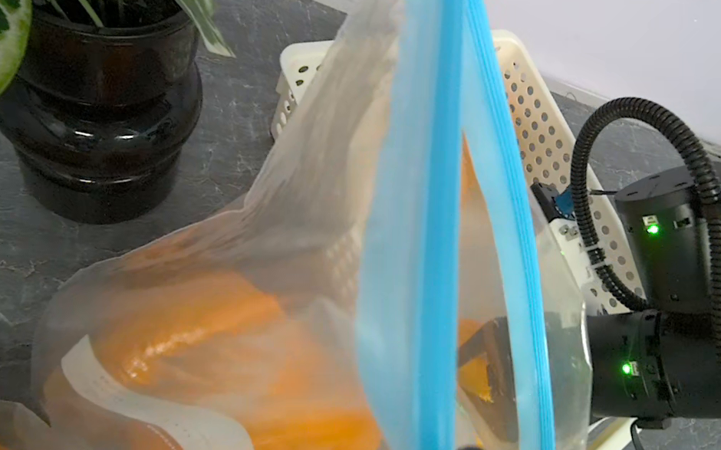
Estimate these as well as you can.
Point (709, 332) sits 21.0 centimetres from the camera.
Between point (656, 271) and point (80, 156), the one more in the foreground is point (656, 271).
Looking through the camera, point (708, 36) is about 56.9 centimetres away.
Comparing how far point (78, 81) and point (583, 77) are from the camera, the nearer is point (78, 81).
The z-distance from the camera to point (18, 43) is 16.9 centimetres.
